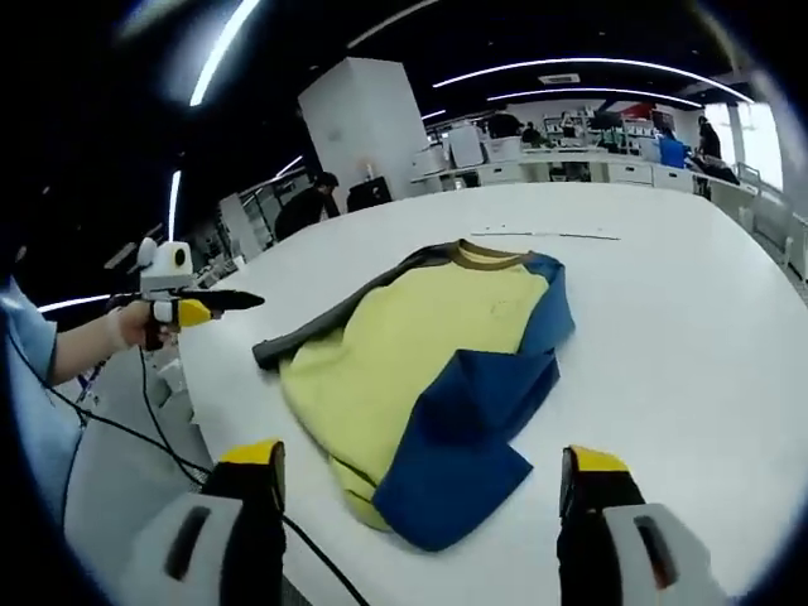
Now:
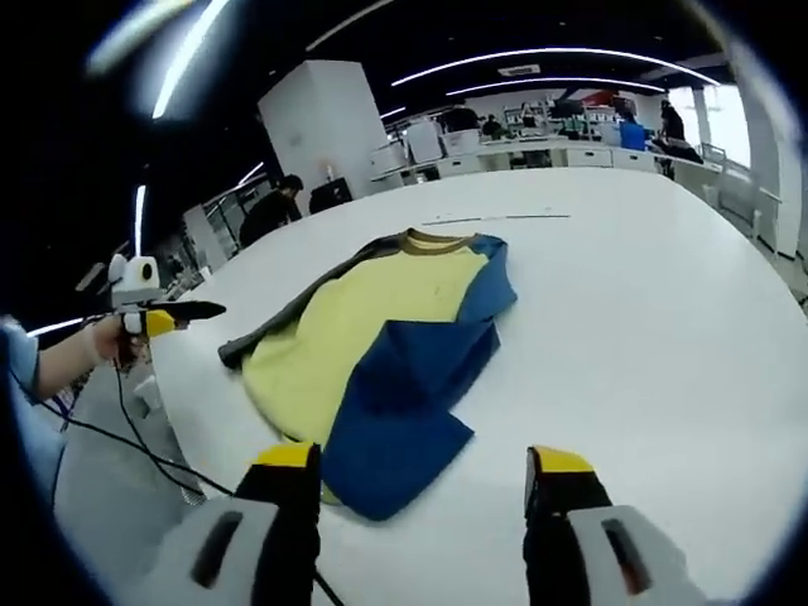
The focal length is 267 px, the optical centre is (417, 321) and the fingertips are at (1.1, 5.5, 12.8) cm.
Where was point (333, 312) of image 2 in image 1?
[382, 322]
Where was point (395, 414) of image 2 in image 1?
[457, 446]
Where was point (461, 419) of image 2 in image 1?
[521, 453]
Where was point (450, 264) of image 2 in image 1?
[505, 282]
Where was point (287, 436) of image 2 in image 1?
[333, 456]
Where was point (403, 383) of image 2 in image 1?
[468, 415]
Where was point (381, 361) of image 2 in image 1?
[448, 393]
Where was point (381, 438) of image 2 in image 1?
[444, 471]
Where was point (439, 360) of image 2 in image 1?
[504, 393]
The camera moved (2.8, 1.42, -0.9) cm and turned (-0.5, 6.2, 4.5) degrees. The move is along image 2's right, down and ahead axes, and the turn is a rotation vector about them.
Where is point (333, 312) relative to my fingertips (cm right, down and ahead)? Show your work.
Match in image 1: (382, 322)
Lens distortion: too large to triangulate
Depth ≈ 31.2 cm
Right of the camera ≈ -10.1 cm
Down from the camera ≈ -1.1 cm
From the fingertips = (right, down, depth) - fingertips = (-10.1, -1.1, 31.2) - (1.1, 5.5, 12.8) = (-11.2, -6.6, 18.4) cm
Between the fingers? no
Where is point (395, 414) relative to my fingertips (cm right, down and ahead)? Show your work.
Match in image 1: (457, 446)
Lens distortion: too large to triangulate
Depth ≈ 15.7 cm
Right of the camera ≈ -1.3 cm
Down from the camera ≈ 5.8 cm
From the fingertips = (right, down, depth) - fingertips = (-1.3, 5.8, 15.7) - (1.1, 5.5, 12.8) = (-2.4, 0.3, 2.9) cm
Between the fingers? no
